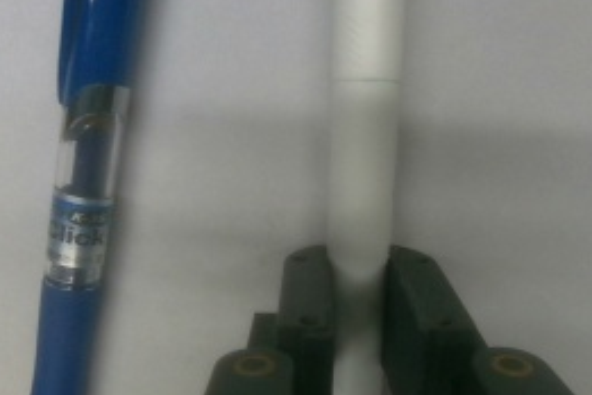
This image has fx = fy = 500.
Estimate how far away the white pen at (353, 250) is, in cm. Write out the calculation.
Actual span ≈ 1.0 cm
Endpoints: (327, 250), (386, 252)
Apparent span = √((386 - 327)² + (252 - 250)²) = 59 px
Distance = focal length · actual span / apparent span = 500 · 1.0 / 59 = 8.5 cm
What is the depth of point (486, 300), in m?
0.11
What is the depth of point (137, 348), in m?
0.12
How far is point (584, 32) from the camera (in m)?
0.09
